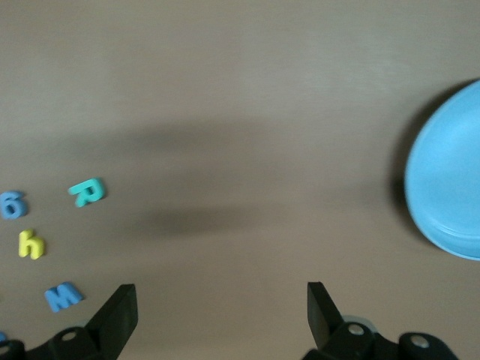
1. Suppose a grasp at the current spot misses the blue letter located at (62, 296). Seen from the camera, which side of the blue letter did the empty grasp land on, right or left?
right
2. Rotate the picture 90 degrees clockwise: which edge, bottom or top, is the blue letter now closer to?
top
